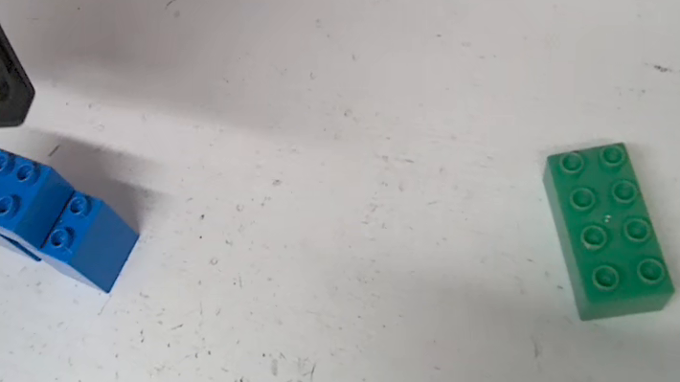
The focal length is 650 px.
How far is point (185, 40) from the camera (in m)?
0.38
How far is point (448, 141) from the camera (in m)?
0.31
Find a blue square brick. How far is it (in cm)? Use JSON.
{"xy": [92, 239], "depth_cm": 30.2}
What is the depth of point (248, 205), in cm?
32.5
